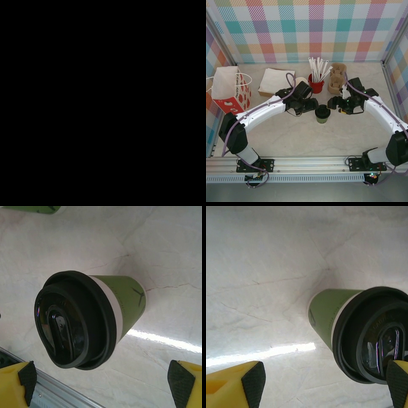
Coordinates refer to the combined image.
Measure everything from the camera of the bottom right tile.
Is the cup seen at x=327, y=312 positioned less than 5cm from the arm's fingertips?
no
